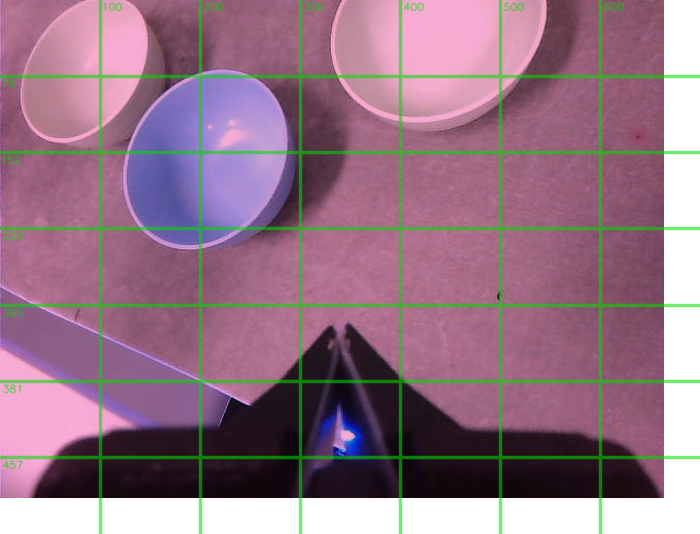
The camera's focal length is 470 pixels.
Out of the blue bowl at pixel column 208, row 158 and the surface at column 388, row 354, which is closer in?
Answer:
surface at column 388, row 354
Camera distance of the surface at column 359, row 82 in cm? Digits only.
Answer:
33.5
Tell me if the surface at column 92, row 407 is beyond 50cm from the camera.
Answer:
no
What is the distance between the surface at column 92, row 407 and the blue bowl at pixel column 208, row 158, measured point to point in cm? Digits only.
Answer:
22.7
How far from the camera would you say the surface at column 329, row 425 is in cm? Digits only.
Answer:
10.7
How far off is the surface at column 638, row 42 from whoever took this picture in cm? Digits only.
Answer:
31.3
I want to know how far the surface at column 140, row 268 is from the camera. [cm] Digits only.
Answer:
40.3
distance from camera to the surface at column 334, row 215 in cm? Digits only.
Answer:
35.7
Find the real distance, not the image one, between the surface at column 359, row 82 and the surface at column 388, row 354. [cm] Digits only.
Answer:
19.3
